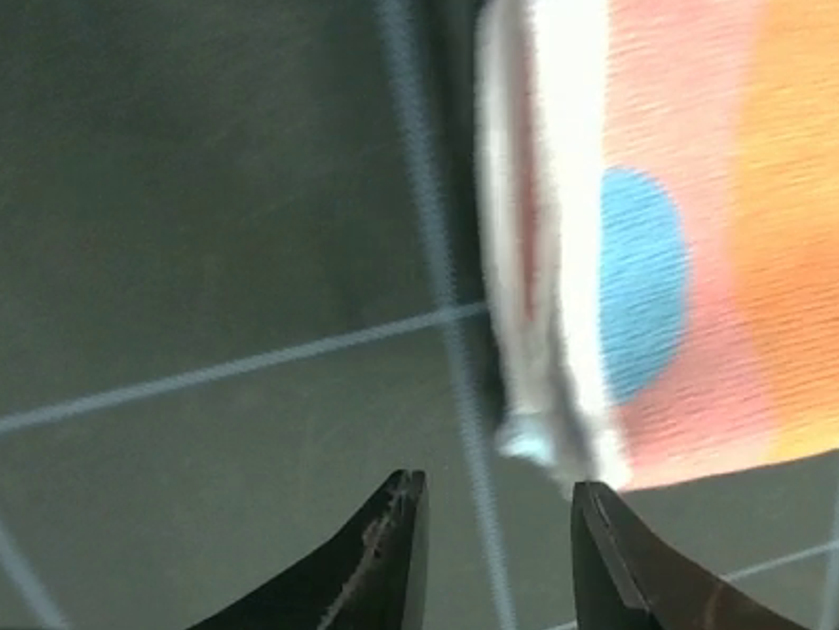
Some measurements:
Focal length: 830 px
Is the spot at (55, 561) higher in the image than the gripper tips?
No.

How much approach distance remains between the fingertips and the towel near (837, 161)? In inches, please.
About 2.1 in.

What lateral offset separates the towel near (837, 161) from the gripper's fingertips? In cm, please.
6.6 cm right.

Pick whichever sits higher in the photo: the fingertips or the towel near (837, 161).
The towel near (837, 161).

